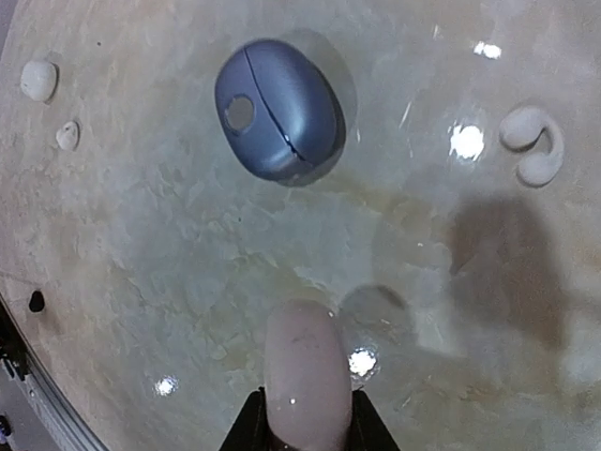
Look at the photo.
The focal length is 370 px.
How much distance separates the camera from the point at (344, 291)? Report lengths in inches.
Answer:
Around 6in.
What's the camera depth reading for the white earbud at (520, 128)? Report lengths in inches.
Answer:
Around 4in.
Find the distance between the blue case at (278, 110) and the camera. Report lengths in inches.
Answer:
Around 5in.
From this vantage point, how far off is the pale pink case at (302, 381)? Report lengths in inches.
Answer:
Around 3in.
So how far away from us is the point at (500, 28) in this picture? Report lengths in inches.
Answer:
Around 5in.
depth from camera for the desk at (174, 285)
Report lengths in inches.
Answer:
Around 8in.
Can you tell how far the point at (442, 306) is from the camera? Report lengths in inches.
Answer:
Around 5in.
